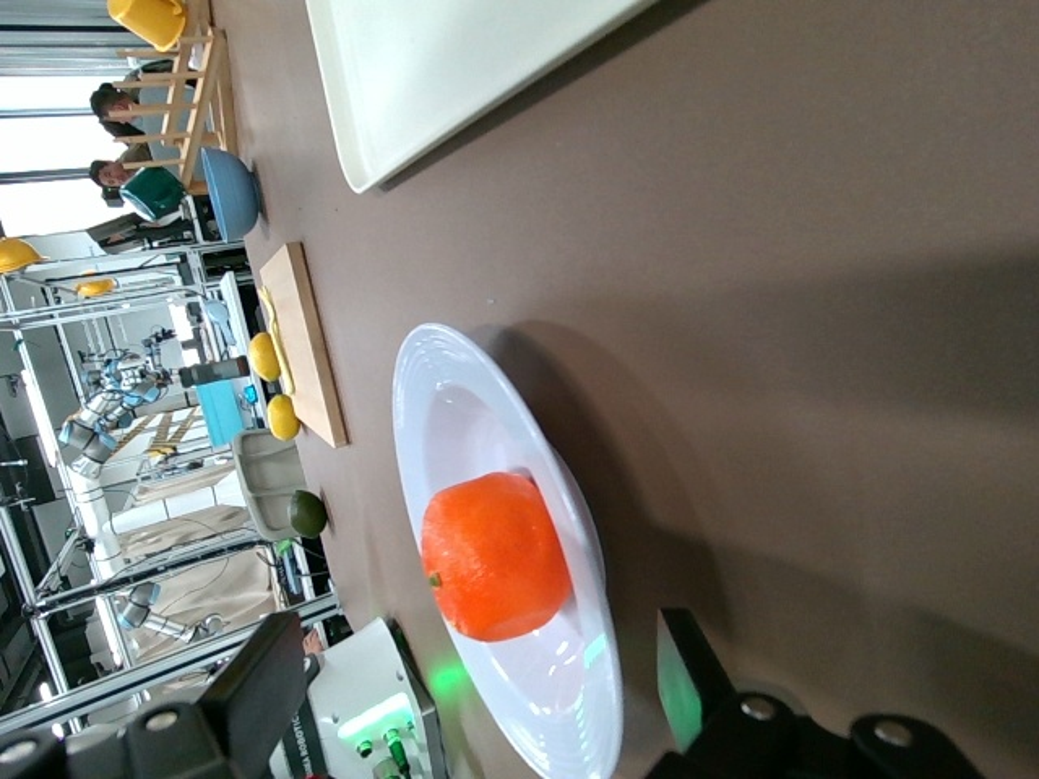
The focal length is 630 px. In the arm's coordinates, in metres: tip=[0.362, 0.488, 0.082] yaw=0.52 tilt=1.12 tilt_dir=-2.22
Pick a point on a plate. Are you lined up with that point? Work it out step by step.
Plate: pixel (546, 682)
Spot straight below the gripper: (716, 522)
Error right in the image ≈ -0.064 m
Error up in the image ≈ -0.133 m
Image right, in the arm's axes = (cos(yaw), sin(yaw)) = (cos(0.52), sin(0.52)) = (0.868, 0.497)
Image up, in the arm's axes = (-sin(yaw), cos(yaw)) = (-0.497, 0.868)
Move = error right × image right + error up × image up = -0.064 × (0.868, 0.497) + (-0.133) × (-0.497, 0.868) = (0.011, -0.147) m
Target = tip + move = (0.362, 0.488) + (0.011, -0.147) = (0.373, 0.341) m
Distance to move = √(0.011² + (-0.147)²) = 0.147 m
Lined up (within 0.02 m)? 0.147 ≥ 0.02, so no
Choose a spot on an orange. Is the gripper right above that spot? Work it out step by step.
Orange: pixel (492, 552)
Spot straight below the gripper: (716, 522)
Error right in the image ≈ -0.071 m
Error up in the image ≈ -0.048 m
Image right, in the arm's axes = (cos(yaw), sin(yaw)) = (cos(0.52), sin(0.52)) = (0.868, 0.497)
Image up, in the arm's axes = (-sin(yaw), cos(yaw)) = (-0.497, 0.868)
Move = error right × image right + error up × image up = -0.071 × (0.868, 0.497) + (-0.048) × (-0.497, 0.868) = (-0.038, -0.077) m
Target = tip + move = (0.362, 0.488) + (-0.038, -0.077) = (0.324, 0.411) m
Distance to move = √((-0.038)² + (-0.077)²) = 0.086 m
Lined up (within 0.02 m)? 0.086 ≥ 0.02, so no
